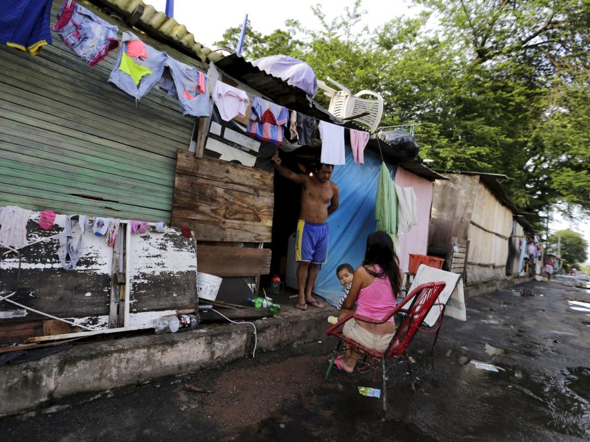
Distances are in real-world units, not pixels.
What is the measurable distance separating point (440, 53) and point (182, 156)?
14048mm

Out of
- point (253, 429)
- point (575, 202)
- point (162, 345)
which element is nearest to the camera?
point (253, 429)

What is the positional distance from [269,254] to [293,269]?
1.42 meters

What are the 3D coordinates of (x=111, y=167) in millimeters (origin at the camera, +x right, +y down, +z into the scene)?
(-2015, -592, 3479)

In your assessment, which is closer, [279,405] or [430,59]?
[279,405]

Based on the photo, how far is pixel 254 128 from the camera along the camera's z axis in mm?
4186

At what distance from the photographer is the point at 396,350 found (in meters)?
2.98

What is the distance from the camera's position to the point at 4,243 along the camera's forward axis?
2700mm

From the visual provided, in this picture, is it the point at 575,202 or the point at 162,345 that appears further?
the point at 575,202

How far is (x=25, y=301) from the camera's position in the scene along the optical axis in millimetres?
2711

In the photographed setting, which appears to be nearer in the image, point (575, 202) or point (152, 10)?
point (152, 10)

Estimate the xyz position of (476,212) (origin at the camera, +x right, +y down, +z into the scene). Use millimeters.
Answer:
(6941, -330, 12065)

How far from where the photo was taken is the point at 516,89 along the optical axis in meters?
13.0

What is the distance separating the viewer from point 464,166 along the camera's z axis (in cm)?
1258

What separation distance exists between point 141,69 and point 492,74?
15607mm

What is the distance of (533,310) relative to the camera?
9.07 m

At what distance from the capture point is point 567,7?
13.0m

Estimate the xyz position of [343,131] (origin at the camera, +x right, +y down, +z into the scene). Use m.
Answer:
(0.75, -1.41, 4.94)

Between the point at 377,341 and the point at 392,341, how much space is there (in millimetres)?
226

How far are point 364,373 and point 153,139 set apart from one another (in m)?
3.66

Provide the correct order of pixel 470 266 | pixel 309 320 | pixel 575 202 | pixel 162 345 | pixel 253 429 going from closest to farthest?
pixel 253 429
pixel 162 345
pixel 309 320
pixel 470 266
pixel 575 202

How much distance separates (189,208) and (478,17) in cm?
1689

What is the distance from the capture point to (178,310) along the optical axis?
3501 millimetres
